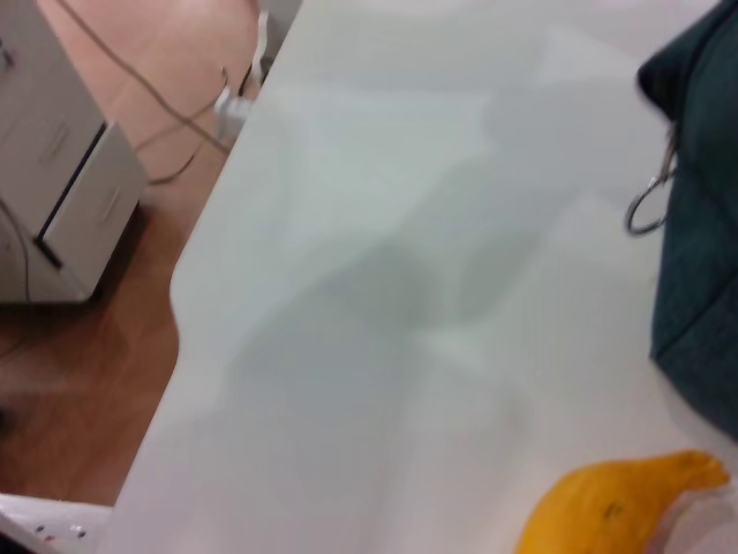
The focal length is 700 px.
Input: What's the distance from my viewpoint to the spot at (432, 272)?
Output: It's about 34.6 cm away.
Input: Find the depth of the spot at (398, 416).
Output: Estimated at 29.9 cm.
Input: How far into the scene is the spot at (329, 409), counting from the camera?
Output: That's 30.5 cm.
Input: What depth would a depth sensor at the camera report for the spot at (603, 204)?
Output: The depth is 36.1 cm.
